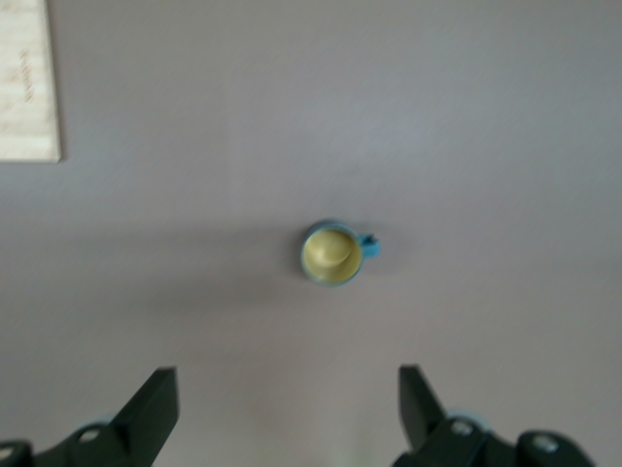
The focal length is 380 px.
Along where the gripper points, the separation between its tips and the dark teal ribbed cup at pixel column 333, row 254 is 426mm.
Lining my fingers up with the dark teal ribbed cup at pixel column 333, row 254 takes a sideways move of 45mm to the right.
